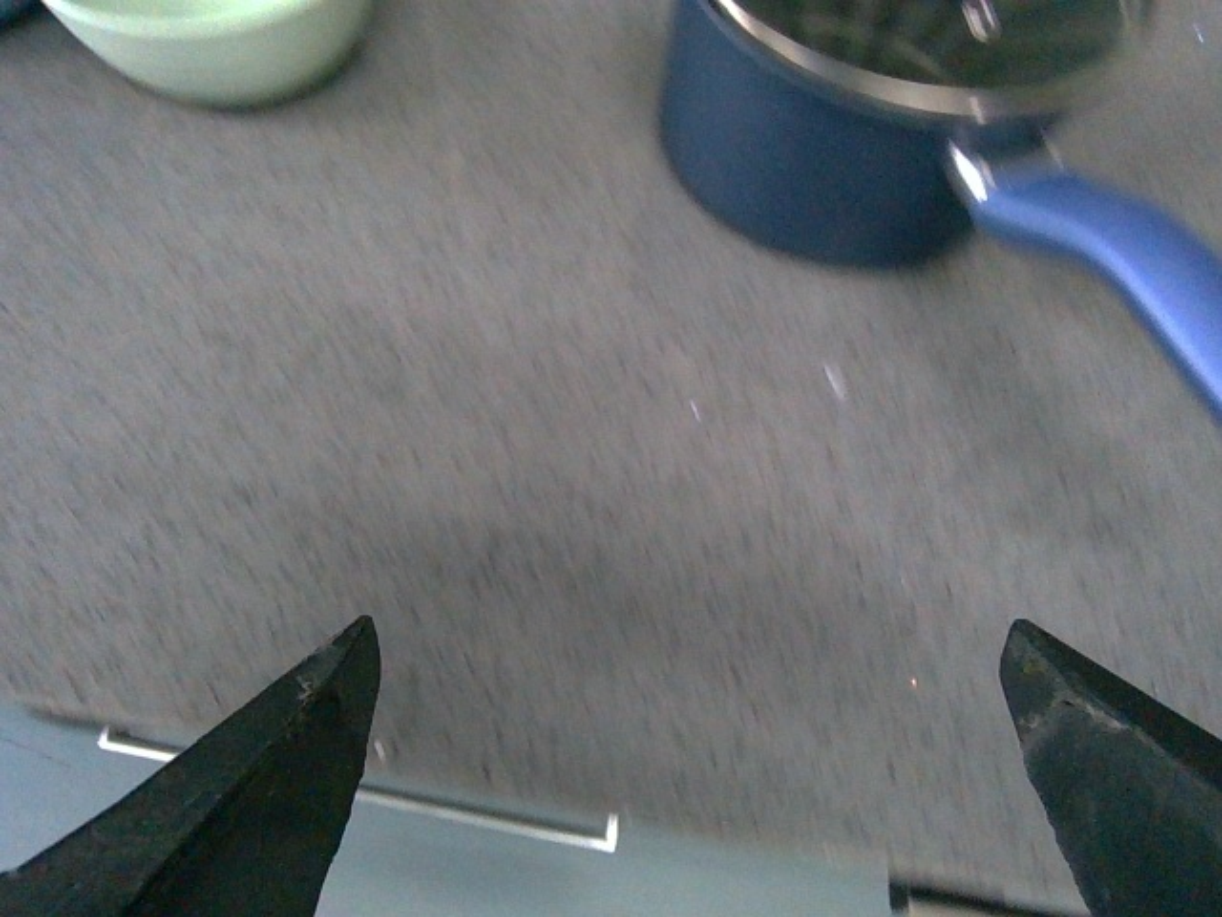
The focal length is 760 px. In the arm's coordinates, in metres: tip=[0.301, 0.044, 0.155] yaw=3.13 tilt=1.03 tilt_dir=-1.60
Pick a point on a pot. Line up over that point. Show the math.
Pot: pixel (854, 132)
Spot straight below the gripper: (616, 772)
Error right in the picture ≈ 0.075 m
Error up in the picture ≈ 0.193 m
Picture right, in the arm's axes = (cos(yaw), sin(yaw)) = (cos(3.13), sin(3.13)) = (-1.000, 0.012)
Picture up, in the arm's axes = (-sin(yaw), cos(yaw)) = (-0.012, -1.000)
Move = error right * picture right + error up * picture up = 0.075 * (-1.000, 0.012) + 0.193 * (-0.012, -1.000) = (-0.077, -0.192) m
Goal = tip + move = (0.301, 0.044) + (-0.077, -0.192) = (0.224, -0.148) m
Distance to move = sqrt((-0.077)^2 + (-0.192)^2) = 0.207 m
Lined up before the move (within 0.02 m)? 0.207 >= 0.02, so no
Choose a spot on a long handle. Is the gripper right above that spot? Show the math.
Long handle: pixel (1037, 205)
Spot straight below the gripper: (616, 772)
Error right in the picture ≈ 0.117 m
Error up in the picture ≈ 0.145 m
Picture right, in the arm's axes = (cos(yaw), sin(yaw)) = (cos(3.13), sin(3.13)) = (-1.000, 0.012)
Picture up, in the arm's axes = (-sin(yaw), cos(yaw)) = (-0.012, -1.000)
Move = error right * picture right + error up * picture up = 0.117 * (-1.000, 0.012) + 0.145 * (-0.012, -1.000) = (-0.119, -0.144) m
Goal = tip + move = (0.301, 0.044) + (-0.119, -0.144) = (0.182, -0.100) m
Distance to move = sqrt((-0.119)^2 + (-0.144)^2) = 0.187 m
Lined up (within 0.02 m)? 0.187 >= 0.02, so no
